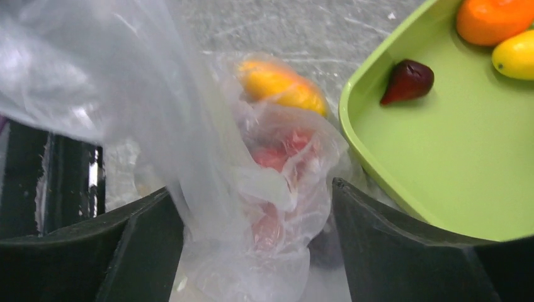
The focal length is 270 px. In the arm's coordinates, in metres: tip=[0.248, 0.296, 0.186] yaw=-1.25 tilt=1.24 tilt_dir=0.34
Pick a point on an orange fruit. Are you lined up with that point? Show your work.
Orange fruit: pixel (492, 20)
Spot straight below the gripper: (275, 221)
Gap right in the picture: about 0.270 m
Gap up in the picture: about 0.235 m
Picture right, in the arm's axes = (cos(yaw), sin(yaw)) = (cos(-1.25), sin(-1.25)) = (0.315, -0.949)
Picture up, in the arm's axes = (-sin(yaw), cos(yaw)) = (0.949, 0.315)
Move = gap right * picture right + gap up * picture up = 0.270 * (0.315, -0.949) + 0.235 * (0.949, 0.315) = (0.308, -0.182) m
Goal = tip + move = (0.248, 0.296) + (0.308, -0.182) = (0.556, 0.114) m
Length of the move = sqrt(0.308^2 + (-0.182)^2) = 0.358 m
Lined up (within 0.02 m)? 0.358 >= 0.02, so no
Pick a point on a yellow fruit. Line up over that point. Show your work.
Yellow fruit: pixel (512, 56)
Spot straight below the gripper: (275, 221)
Gap right in the picture: about 0.289 m
Gap up in the picture: about 0.188 m
Picture right, in the arm's axes = (cos(yaw), sin(yaw)) = (cos(-1.25), sin(-1.25)) = (0.315, -0.949)
Picture up, in the arm's axes = (-sin(yaw), cos(yaw)) = (0.949, 0.315)
Move = gap right * picture right + gap up * picture up = 0.289 * (0.315, -0.949) + 0.188 * (0.949, 0.315) = (0.269, -0.215) m
Goal = tip + move = (0.248, 0.296) + (0.269, -0.215) = (0.517, 0.081) m
Length of the move = sqrt(0.269^2 + (-0.215)^2) = 0.344 m
Lined up before moving (within 0.02 m)? 0.344 >= 0.02, so no
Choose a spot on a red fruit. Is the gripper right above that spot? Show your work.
Red fruit: pixel (410, 84)
Spot straight below the gripper: (275, 221)
Gap right in the picture: about 0.162 m
Gap up in the picture: about 0.152 m
Picture right, in the arm's axes = (cos(yaw), sin(yaw)) = (cos(-1.25), sin(-1.25)) = (0.315, -0.949)
Picture up, in the arm's axes = (-sin(yaw), cos(yaw)) = (0.949, 0.315)
Move = gap right * picture right + gap up * picture up = 0.162 * (0.315, -0.949) + 0.152 * (0.949, 0.315) = (0.195, -0.106) m
Goal = tip + move = (0.248, 0.296) + (0.195, -0.106) = (0.443, 0.190) m
Length of the move = sqrt(0.195^2 + (-0.106)^2) = 0.222 m
Lined up (within 0.02 m)? 0.222 >= 0.02, so no
